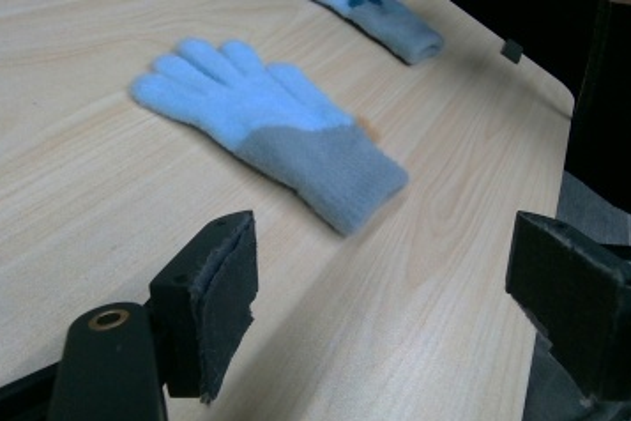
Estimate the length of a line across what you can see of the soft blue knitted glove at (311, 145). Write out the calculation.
True size ≈ 13.1 cm
Edge pixels: (170, 55), (389, 195)
Size in pixels = √((389 − 170)² + (195 − 55)²) = 260 px
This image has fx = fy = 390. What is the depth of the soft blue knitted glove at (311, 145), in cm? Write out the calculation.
Distance = focal length × true size / size in pixels = 390 × 13.1 / 260 = 19.6 cm
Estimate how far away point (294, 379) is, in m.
0.134
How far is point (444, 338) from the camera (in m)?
0.168
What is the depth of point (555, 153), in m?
0.314
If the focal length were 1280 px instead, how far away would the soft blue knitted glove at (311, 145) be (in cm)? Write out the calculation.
Distance = focal length × true size / size in pixels = 1280 × 13.1 / 260 = 64.5 cm
